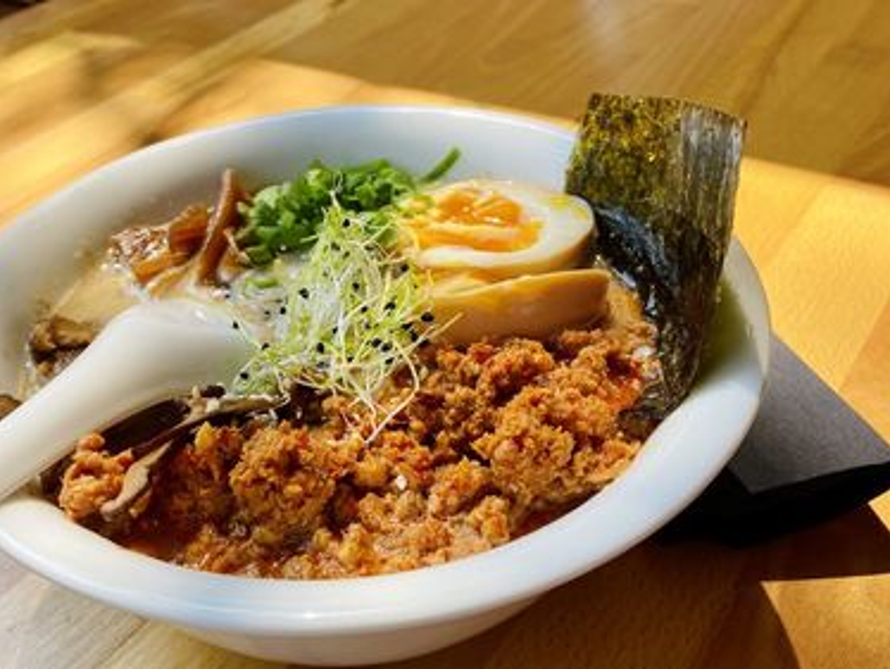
**For a 6.8cm opening, is the sprout garnish narrow enough? Write 1 for yes and 0 for no.**
1

**How wide must the gripper open to fit around the mushroom slice near (167, 439)?**
1.3cm

**What's the distance from my viewpoint to the mushroom slice near (167, 439)?**
It's about 35.1cm away.

**Estimate the camera's range to the white ceramic spoon near (58, 420).**
Looks like 33.9cm.

